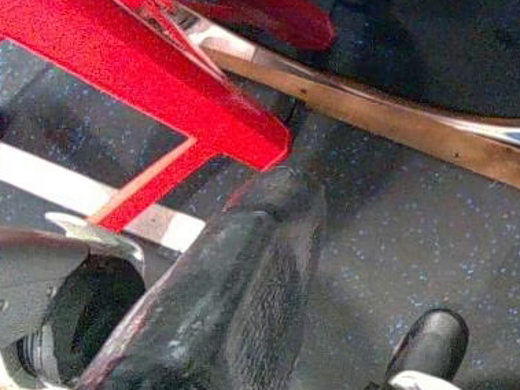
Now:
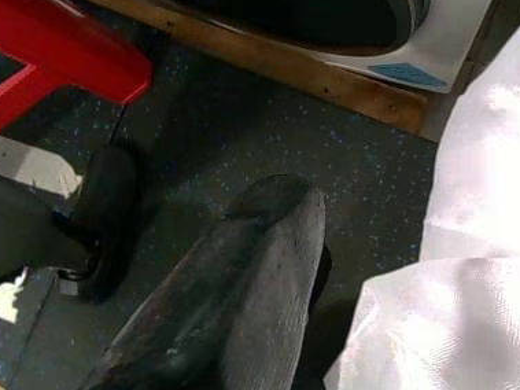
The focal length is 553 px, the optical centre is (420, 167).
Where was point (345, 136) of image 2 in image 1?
[481, 204]
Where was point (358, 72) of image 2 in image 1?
[492, 137]
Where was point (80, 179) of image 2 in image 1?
hidden
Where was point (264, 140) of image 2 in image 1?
[399, 208]
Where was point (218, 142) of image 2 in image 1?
[354, 209]
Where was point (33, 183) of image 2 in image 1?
[178, 248]
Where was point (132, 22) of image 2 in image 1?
[270, 91]
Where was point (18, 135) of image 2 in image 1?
[169, 202]
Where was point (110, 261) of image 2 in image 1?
hidden
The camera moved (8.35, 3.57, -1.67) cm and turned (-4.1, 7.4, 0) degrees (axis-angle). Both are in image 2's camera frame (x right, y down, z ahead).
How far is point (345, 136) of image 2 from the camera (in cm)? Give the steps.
Same point in image 1: (481, 204)
Lens distortion: small
Corrected for the turn = (481, 204) rotated by (4.1, -7.4, 0) degrees = (409, 164)
Disparity in x = 409 − 345 = 64 px
Pixels from centre = 409 − 420 = -11 px
Depth = (focal length × move right − pixels from centre × move ahead) / disparity = (553 × 8.35 − (-11) × (-1.67)) / 64 = (4617.55 − 18.37) / 64 = 4599.18 / 64 = 71.9 cm
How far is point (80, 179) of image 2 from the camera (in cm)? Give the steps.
Same point in image 1: hidden, so can't triangulate
Estimated depth ≈ 68.4 cm
